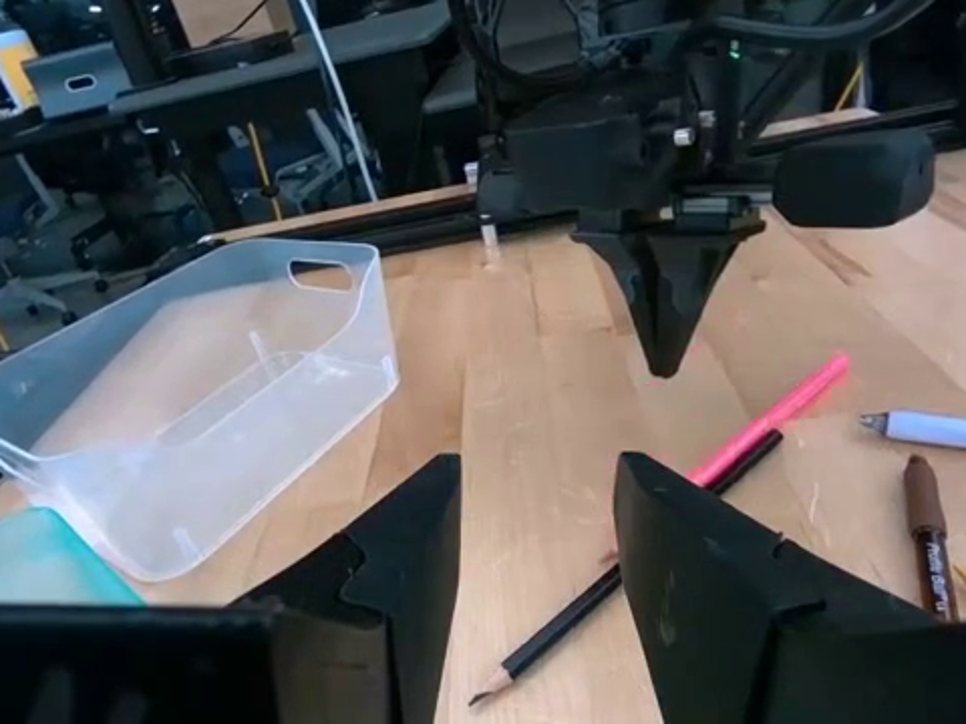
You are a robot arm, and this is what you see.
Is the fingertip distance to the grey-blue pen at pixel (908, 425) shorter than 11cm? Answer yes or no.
no

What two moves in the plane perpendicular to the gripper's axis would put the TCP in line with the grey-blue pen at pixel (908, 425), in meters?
right 0.167m / down 0.059m

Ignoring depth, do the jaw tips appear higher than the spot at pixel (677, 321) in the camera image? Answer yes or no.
no

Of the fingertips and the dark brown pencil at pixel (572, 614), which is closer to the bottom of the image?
the dark brown pencil at pixel (572, 614)

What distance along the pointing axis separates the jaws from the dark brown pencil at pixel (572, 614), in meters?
roughly 0.092m

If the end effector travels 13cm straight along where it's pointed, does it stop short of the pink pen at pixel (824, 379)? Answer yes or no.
yes

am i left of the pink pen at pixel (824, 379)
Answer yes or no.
yes

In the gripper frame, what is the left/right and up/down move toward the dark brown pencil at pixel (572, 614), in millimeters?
right 22mm / down 107mm

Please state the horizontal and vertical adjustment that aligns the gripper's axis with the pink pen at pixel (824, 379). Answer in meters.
right 0.154m / down 0.056m

